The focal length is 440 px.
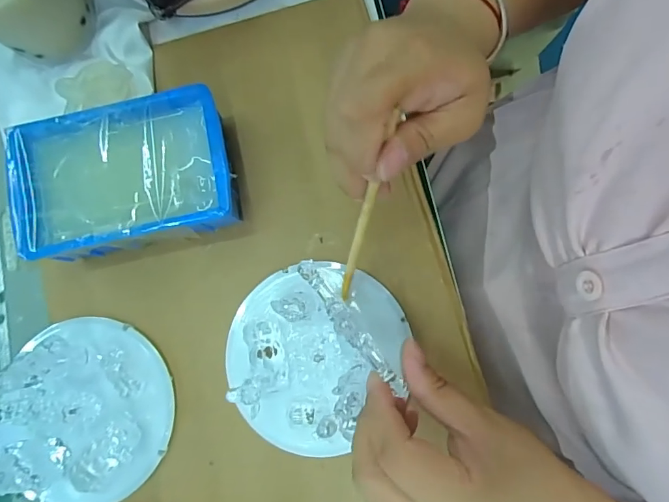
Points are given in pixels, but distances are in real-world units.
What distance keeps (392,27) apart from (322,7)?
19.7 centimetres

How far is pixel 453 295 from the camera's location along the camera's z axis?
0.318 metres

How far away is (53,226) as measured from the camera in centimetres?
29.2

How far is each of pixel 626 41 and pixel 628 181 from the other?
0.065 m

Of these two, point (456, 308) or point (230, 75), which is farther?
point (230, 75)

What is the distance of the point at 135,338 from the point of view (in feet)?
1.068

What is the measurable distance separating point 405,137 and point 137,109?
203 mm

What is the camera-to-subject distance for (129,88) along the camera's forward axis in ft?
1.139

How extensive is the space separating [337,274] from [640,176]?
0.622 ft

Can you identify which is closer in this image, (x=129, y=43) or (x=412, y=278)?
(x=412, y=278)

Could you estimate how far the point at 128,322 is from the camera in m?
0.330

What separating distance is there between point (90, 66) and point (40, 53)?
0.141 ft

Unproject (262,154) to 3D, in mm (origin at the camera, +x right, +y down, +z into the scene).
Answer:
(-56, -76, 345)

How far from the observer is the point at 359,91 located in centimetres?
18.0

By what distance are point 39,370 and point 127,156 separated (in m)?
0.161

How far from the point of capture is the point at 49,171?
301 mm

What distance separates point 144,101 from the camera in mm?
301

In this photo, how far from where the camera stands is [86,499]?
0.993ft

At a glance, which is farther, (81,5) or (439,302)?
(81,5)

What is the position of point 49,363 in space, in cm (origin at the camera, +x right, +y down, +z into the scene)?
(-20.0, 7.9, 31.3)

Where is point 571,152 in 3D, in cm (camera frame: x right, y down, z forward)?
(12.0, -5.0, 22.0)
